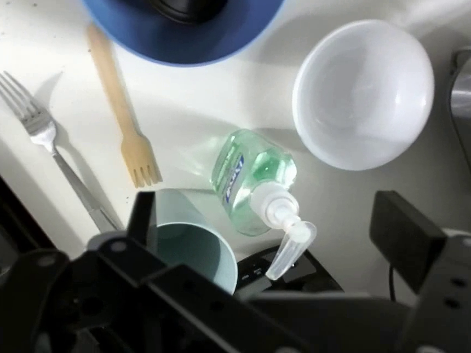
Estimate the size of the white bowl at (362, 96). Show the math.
True span ≈ 13.7 cm
Opposite edges: (324, 162), (401, 29)
Span in the image = sqrt((401 - 324)^2 + (162 - 29)^2) = 154 px
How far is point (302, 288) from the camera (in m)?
0.40
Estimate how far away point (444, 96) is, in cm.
41.6
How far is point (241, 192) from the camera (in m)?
0.31
